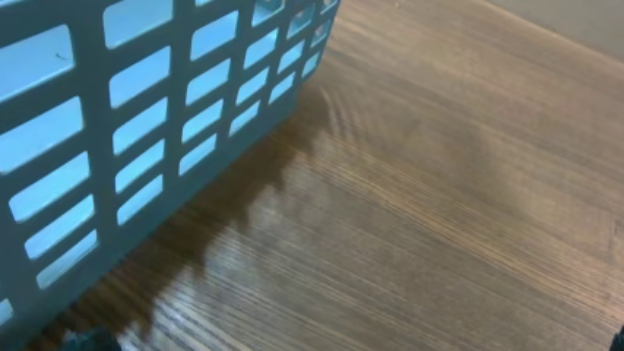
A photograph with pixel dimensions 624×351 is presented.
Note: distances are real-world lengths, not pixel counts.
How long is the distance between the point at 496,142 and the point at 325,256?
7.40 inches

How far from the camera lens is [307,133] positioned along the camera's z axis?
0.340 metres

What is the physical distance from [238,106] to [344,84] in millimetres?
166

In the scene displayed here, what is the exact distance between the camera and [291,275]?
258 mm

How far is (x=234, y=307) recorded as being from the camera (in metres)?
0.241

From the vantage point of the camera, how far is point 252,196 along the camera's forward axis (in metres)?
0.293

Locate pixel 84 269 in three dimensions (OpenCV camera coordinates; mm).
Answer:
(-93, 39, 207)

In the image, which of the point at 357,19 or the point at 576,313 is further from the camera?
the point at 357,19

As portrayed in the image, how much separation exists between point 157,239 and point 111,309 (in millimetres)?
43

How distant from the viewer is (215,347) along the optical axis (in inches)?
8.92

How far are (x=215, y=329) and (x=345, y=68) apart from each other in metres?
0.252

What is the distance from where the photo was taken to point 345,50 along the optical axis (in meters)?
0.425

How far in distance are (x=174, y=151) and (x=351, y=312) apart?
0.394 feet

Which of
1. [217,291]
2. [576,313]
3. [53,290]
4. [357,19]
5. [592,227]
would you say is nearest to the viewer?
[53,290]

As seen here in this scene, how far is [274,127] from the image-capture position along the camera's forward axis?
0.338 metres

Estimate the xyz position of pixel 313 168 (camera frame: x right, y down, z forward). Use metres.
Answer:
(0.002, -0.004, 0.317)

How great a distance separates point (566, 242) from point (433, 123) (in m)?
0.134

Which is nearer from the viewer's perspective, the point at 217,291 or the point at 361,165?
the point at 217,291

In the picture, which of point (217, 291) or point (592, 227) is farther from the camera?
point (592, 227)

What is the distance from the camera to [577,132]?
0.401 metres

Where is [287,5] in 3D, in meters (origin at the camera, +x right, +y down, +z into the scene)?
(-0.011, -0.078, 0.222)

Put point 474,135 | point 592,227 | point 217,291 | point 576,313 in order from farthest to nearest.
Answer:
point 474,135
point 592,227
point 576,313
point 217,291

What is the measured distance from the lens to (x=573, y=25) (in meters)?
0.525
